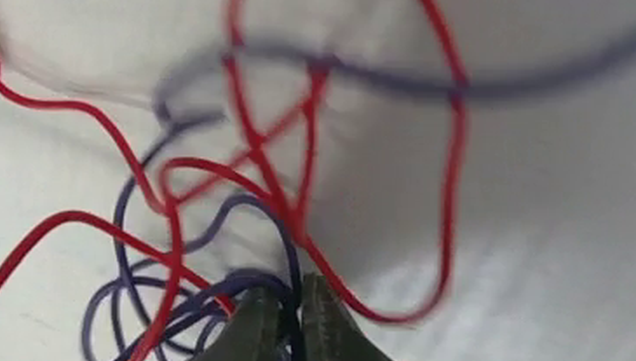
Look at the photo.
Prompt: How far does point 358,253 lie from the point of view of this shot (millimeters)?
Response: 142

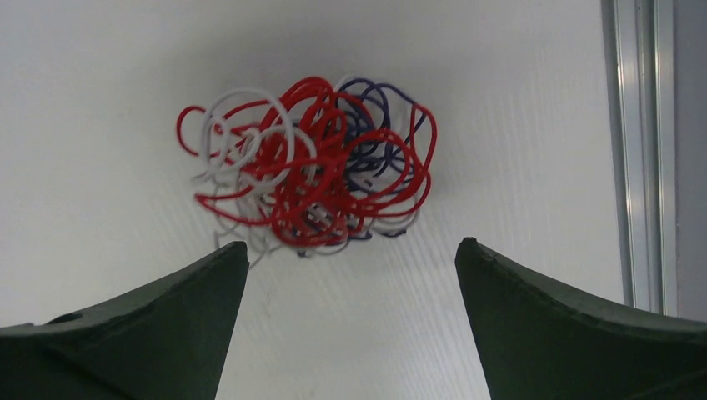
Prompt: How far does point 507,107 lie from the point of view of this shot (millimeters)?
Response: 156

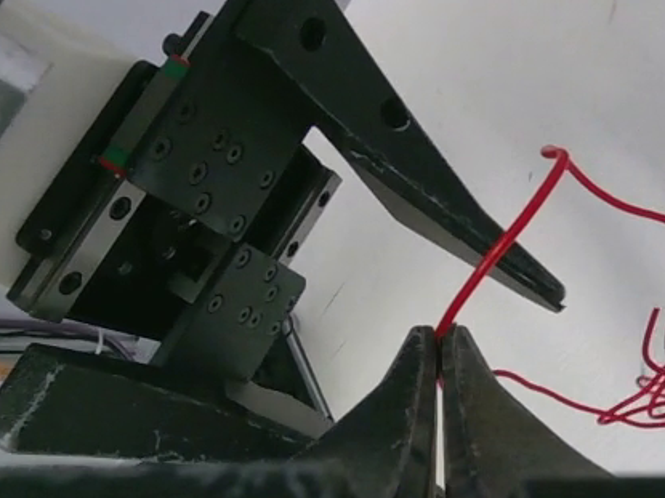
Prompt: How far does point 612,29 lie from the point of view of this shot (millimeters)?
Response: 402

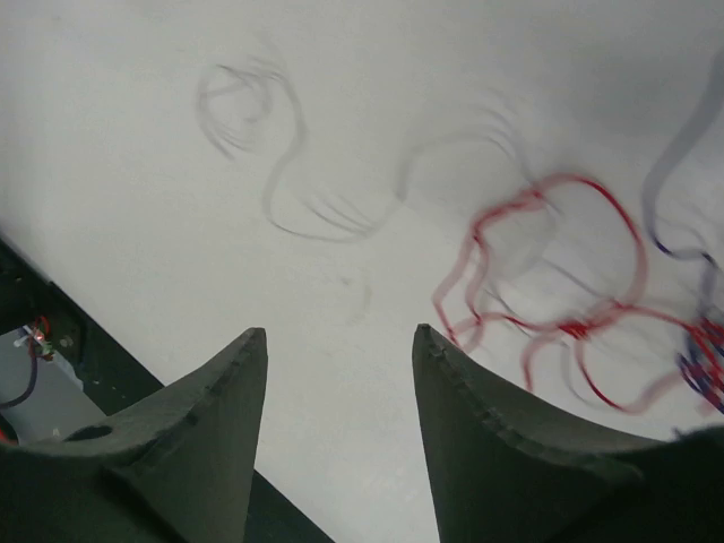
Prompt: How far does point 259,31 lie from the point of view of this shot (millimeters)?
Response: 274

